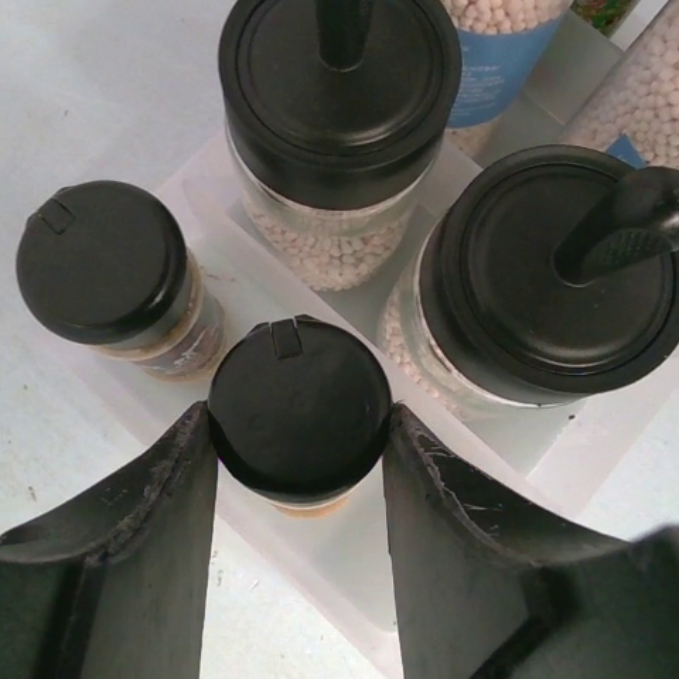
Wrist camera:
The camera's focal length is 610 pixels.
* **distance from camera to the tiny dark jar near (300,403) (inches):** 5.2
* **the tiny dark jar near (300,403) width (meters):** 0.040
